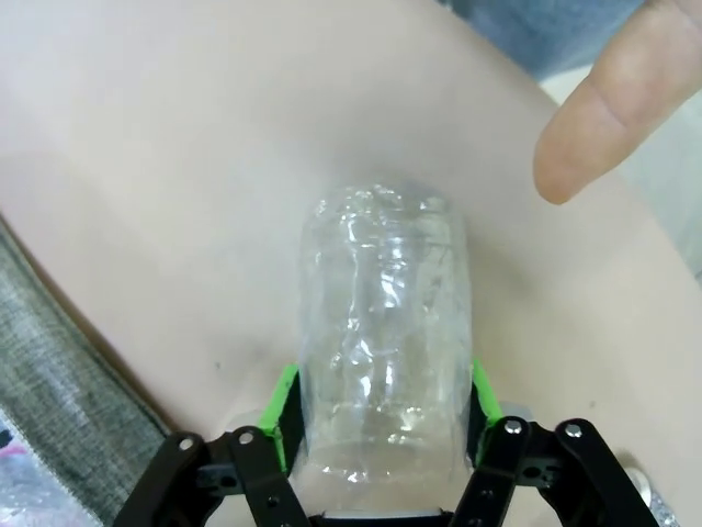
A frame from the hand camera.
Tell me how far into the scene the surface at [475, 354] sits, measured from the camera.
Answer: 17.6 cm
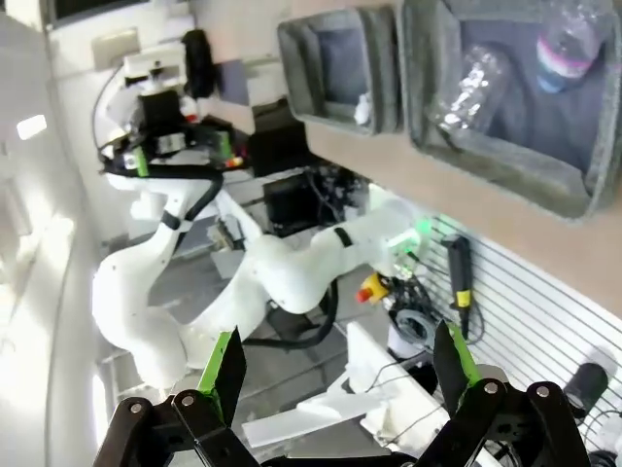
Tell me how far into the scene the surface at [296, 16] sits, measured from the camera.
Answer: 72.9 cm
